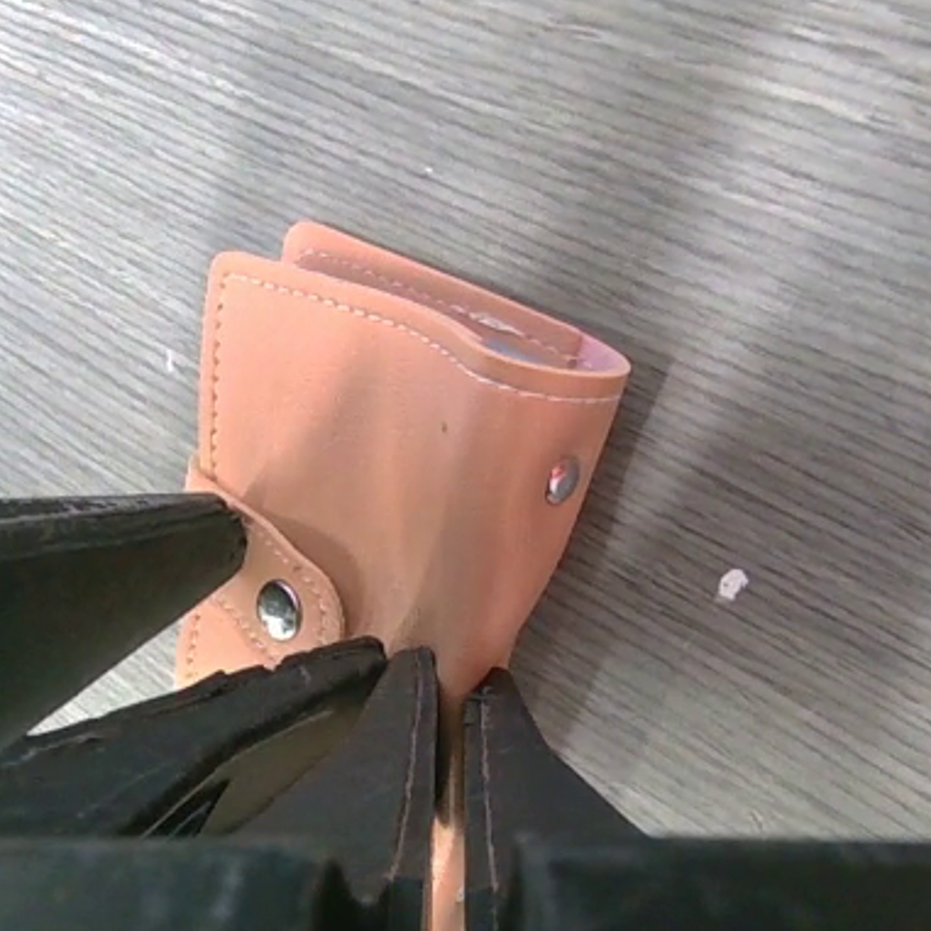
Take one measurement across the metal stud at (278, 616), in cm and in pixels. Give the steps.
Physical span ≈ 1.0 cm
Edge pixels: (278, 580), (278, 641)
Span in the image = 641 - 580 = 61 px
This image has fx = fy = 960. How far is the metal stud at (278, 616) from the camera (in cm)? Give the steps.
Depth = focal length × physical span / span in the image = 960 × 1.0 / 61 = 15.7 cm
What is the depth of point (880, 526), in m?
0.125
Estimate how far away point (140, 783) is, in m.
0.096
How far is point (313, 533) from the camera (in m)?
0.150
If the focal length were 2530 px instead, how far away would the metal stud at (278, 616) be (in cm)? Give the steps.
Depth = focal length × physical span / span in the image = 2530 × 1.0 / 61 = 41.5 cm
